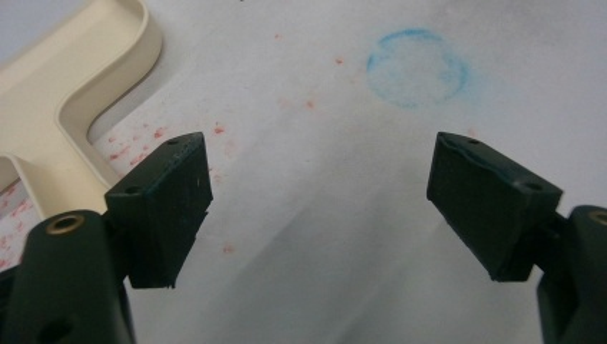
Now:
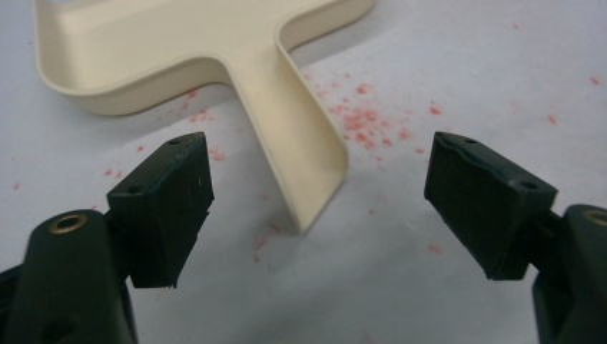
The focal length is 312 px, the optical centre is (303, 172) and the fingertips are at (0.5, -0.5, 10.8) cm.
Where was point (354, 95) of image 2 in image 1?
[152, 140]
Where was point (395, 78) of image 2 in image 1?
[185, 113]
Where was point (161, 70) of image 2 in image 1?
out of view
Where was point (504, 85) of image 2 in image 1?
[271, 88]
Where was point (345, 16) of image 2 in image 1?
[133, 74]
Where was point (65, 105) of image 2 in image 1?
out of view
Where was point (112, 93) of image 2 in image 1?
out of view
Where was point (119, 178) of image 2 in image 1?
out of view
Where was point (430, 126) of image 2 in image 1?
[215, 146]
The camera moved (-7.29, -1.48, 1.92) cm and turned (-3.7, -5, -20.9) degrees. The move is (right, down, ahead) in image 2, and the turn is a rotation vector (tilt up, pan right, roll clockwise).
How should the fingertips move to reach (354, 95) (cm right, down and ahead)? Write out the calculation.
Match in image 1: (152, 140)
Lens distortion: small
Without the rotation = (152, 140) rotated by (3.7, 5, 20.9) degrees = (206, 75)
Disparity in x = 206 - 354 = -148 px
Pixels from centre = 206 - 303 = -97 px
Depth = (focal length · move right - pixels from centre · move ahead) / disparity = (312 · (-7.29) - (-97) · 1.92) / (-148) = (-2274.48 - (-186.24)) / (-148) = -2088.24 / (-148) = 14.1 cm
Right of the camera = (x - centre x) · depth / focal length = (354 - 303) · 14.1 / 312 = 2.3 cm
Down from the camera = (y - centre y) · depth / focal length = (95 - 172) · 14.1 / 312 = -3.5 cm
From the fingertips = (right, down, depth) - fingertips = (2.3, -3.5, 14.1) - (0.5, -0.5, 10.8) = (1.8, -3.0, 3.3) cm
Between the fingers? no
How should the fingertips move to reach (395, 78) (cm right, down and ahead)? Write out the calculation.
Match in image 1: (185, 113)
Lens distortion: small
Without the rotation = (185, 113) rotated by (3.7, 5, 20.9) degrees = (245, 61)
Disparity in x = 245 - 395 = -150 px
Pixels from centre = 245 - 303 = -58 px
Depth = (focal length · move right - pixels from centre · move ahead) / disparity = (312 · (-7.29) - (-58) · 1.92) / (-150) = (-2274.48 - (-111.36)) / (-150) = -2163.12 / (-150) = 14.4 cm
Right of the camera = (x - centre x) · depth / focal length = (395 - 303) · 14.4 / 312 = 4.2 cm
Down from the camera = (y - centre y) · depth / focal length = (78 - 172) · 14.4 / 312 = -4.3 cm
From the fingertips = (right, down, depth) - fingertips = (4.2, -4.3, 14.4) - (0.5, -0.5, 10.8) = (3.7, -3.8, 3.6) cm
Between the fingers? no
